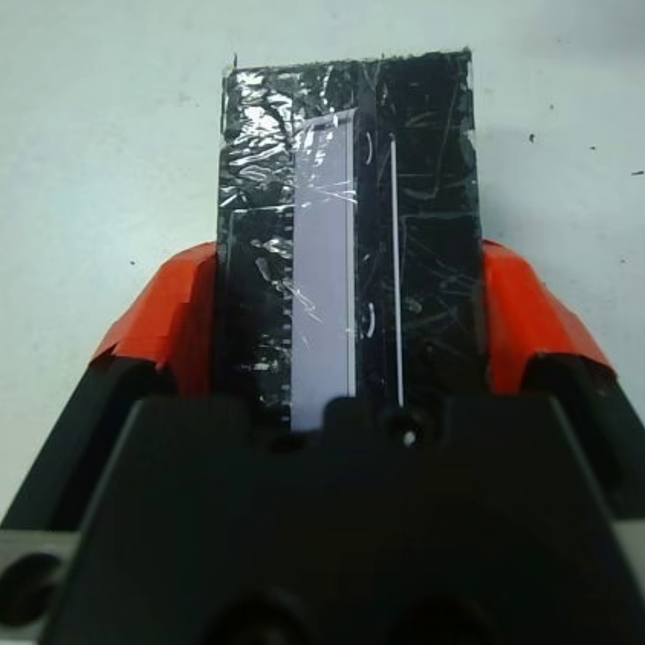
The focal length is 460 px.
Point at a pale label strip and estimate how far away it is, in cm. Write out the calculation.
Location: (326, 263)
Edge pixels: (293, 269), (353, 271)
Size in the image = sqrt((353 - 293)**2 + (271 - 269)**2) = 60 px
Real size ~ 1.3 cm
Distance from the camera = focal length * real size / size in the image = 460 * 1.3 / 60 = 10.0 cm
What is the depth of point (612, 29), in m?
0.141
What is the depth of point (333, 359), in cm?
9.7
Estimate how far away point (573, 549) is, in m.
0.045
